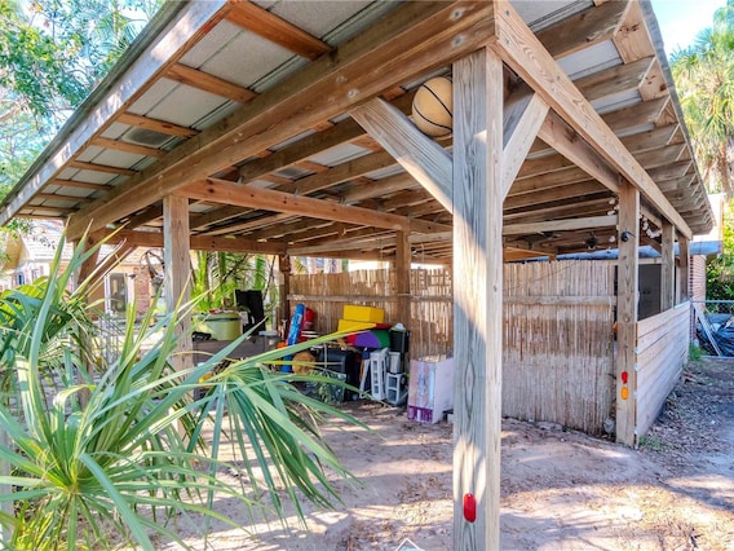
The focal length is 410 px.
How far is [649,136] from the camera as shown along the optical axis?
3239 mm

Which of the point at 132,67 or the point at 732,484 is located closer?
the point at 132,67

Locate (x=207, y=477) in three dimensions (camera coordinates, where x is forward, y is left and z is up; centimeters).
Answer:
(105, 41, -52)

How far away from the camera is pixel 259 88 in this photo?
2315 millimetres

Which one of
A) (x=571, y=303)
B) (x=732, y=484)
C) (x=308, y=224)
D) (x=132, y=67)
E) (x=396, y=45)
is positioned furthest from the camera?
(x=308, y=224)

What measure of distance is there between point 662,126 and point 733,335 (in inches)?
327

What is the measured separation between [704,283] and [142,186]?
46.5ft

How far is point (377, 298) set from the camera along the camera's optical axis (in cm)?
620

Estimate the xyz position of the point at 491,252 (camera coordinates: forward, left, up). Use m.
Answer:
(1.65, -0.49, 0.09)

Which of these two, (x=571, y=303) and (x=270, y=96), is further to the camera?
(x=571, y=303)

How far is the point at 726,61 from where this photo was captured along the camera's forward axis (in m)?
12.8

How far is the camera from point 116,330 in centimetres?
202

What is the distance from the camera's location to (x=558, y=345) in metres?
4.53

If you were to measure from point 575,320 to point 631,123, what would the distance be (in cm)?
218

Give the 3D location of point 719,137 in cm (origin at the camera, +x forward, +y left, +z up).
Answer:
(1311, -1097, 429)

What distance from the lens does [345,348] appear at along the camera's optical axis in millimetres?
6029

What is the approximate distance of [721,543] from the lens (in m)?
2.53

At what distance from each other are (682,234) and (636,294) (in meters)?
4.64

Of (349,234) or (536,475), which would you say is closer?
(536,475)

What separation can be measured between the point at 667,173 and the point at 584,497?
10.9 feet

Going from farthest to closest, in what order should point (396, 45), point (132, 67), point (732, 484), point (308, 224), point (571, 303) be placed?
point (308, 224) > point (571, 303) > point (732, 484) > point (132, 67) > point (396, 45)

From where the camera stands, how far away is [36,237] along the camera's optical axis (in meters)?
9.26

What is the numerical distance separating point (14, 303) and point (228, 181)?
205 cm
